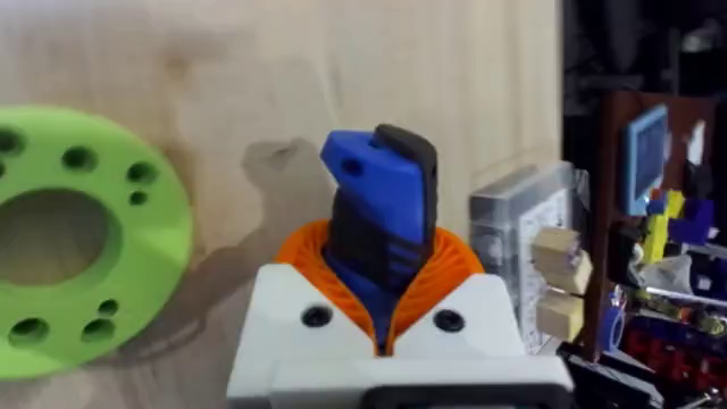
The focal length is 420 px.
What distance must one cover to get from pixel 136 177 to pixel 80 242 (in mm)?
32

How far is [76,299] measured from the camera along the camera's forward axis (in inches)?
5.36

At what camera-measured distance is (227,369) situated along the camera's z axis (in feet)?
0.686

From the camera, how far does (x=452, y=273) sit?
5.82 inches

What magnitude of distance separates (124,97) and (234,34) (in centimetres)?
5.5

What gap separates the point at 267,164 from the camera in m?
0.207

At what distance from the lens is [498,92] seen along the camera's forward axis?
1.179ft

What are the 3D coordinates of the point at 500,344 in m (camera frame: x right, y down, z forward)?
(0.035, 0.039, 0.111)

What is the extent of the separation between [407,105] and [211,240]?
0.153 m

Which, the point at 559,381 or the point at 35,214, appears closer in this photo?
the point at 559,381

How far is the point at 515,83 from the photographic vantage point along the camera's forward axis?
1.244ft

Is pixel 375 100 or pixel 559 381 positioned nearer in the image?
pixel 559 381

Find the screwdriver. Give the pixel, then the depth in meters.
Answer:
(377, 227), 0.155 meters

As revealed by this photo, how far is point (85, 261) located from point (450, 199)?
247 mm

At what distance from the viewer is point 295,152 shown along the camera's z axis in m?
0.217

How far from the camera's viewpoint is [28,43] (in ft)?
0.446

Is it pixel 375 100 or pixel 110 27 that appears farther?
pixel 375 100

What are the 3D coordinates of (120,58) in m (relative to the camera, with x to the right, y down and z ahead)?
(-0.093, -0.053, 0.155)
